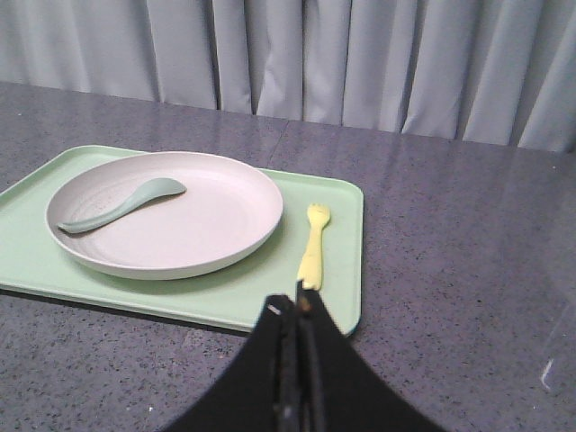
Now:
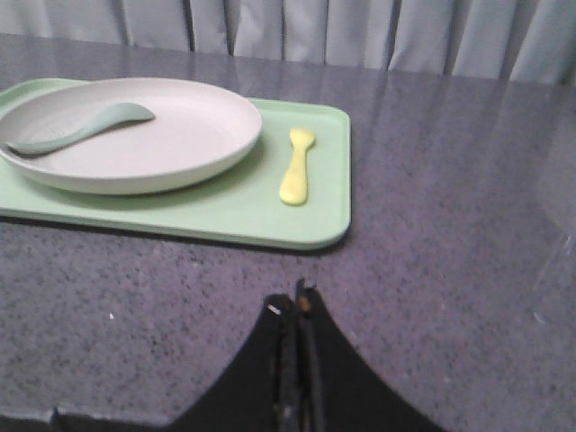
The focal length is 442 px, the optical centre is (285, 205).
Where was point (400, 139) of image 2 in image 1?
[409, 218]
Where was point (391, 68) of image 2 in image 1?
[404, 132]
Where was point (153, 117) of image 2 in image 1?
[184, 191]
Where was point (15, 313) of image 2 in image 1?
[70, 402]
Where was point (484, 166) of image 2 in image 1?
[487, 250]
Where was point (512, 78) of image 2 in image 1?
[521, 146]
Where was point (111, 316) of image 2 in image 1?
[150, 409]
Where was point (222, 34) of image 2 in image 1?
[247, 95]
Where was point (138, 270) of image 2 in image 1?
[172, 360]
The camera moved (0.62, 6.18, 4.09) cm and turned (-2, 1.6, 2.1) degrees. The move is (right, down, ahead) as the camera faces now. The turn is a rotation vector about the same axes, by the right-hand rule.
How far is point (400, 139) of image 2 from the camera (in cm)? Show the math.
Match in image 1: (409, 218)
Lens distortion: small
Without the rotation = (409, 218) rotated by (2, -1.6, -2.1) degrees = (396, 198)
Disparity in y = 198 - 139 = 59 px
Pixels from centre = 198 - 205 = -7 px
Depth = (focal length * move down - pixels from centre * move ahead) / disparity = (442 * 6.18 - (-7) * 4.09) / 59 = (2731.56 - (-28.63)) / 59 = 2760.19 / 59 = 46.8 cm
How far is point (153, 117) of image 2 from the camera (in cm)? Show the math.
Match in image 1: (184, 191)
Lens distortion: small
Without the rotation = (184, 191) rotated by (2, -1.6, -2.1) degrees = (170, 179)
Disparity in y = 179 - 117 = 62 px
Pixels from centre = 179 - 205 = -26 px
Depth = (focal length * move down - pixels from centre * move ahead) / disparity = (442 * 6.18 - (-26) * 4.09) / 62 = (2731.56 - (-106.34)) / 62 = 2837.9 / 62 = 45.8 cm
